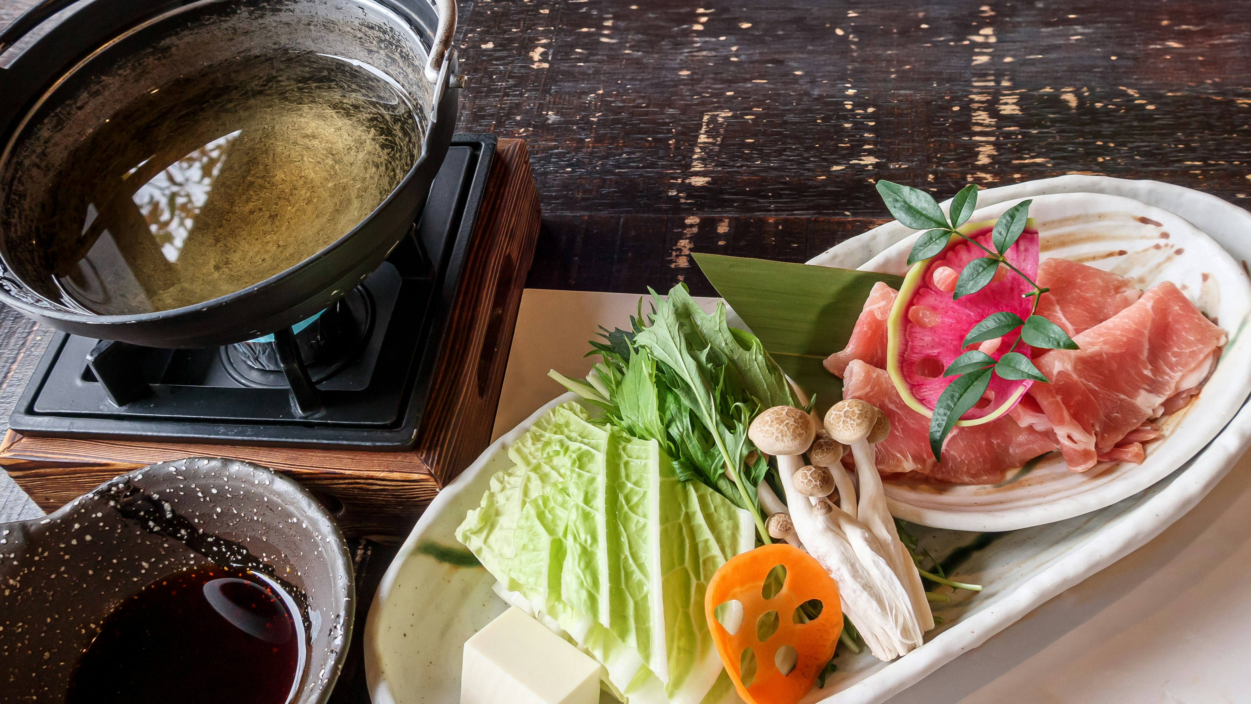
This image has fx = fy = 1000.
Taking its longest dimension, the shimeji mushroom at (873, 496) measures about 0.08 m.
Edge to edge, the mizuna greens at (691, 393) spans 0.06 m.
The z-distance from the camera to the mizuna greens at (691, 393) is 0.38 m.
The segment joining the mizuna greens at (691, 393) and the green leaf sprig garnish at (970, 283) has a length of 0.11 m.
